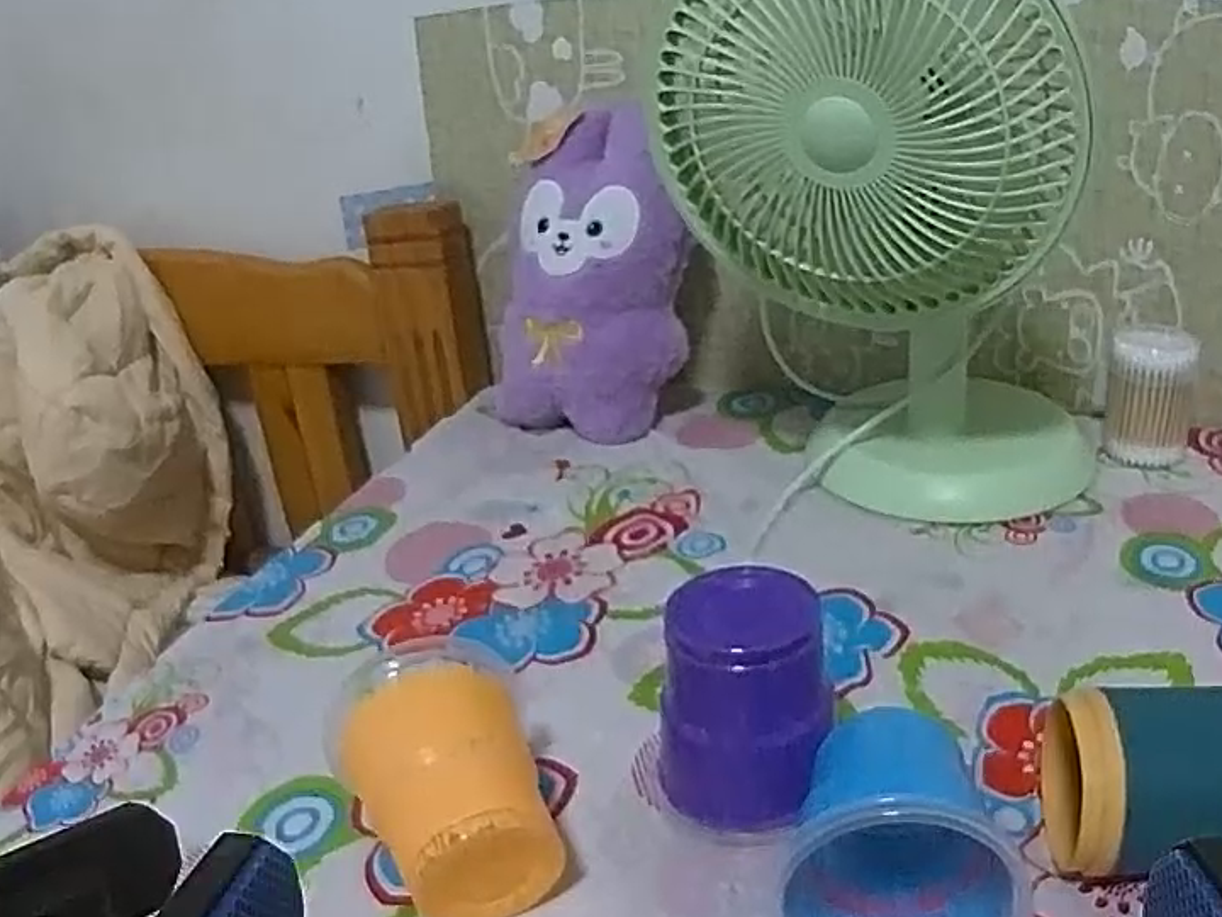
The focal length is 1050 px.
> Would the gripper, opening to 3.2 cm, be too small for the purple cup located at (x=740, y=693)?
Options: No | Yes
Yes
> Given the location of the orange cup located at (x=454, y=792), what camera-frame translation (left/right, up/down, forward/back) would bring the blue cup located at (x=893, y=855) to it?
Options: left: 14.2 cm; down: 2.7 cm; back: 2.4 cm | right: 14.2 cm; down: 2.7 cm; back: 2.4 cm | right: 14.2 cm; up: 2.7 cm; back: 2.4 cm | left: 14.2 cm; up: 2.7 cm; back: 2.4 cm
left: 14.2 cm; up: 2.7 cm; back: 2.4 cm
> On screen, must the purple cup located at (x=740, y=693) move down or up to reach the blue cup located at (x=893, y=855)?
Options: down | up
down
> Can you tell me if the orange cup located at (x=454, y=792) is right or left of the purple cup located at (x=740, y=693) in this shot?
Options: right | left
left
